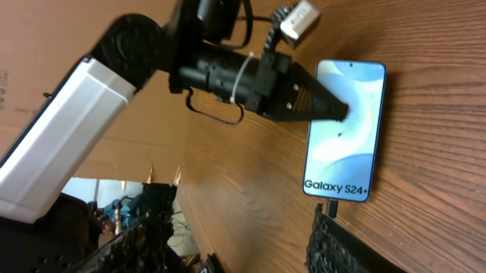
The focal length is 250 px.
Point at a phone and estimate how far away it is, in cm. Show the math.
Position in the image: (342, 141)
Edge pixels: (335, 198), (352, 62)
Size in the image = √((352 − 335)² + (198 − 62)²) = 137 px
Real size ≈ 15.5 cm
Depth = focal length × real size / size in the image = 250 × 15.5 / 137 = 28.3 cm
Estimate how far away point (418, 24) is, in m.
0.275
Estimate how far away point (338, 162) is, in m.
0.279
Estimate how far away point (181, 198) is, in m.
0.872
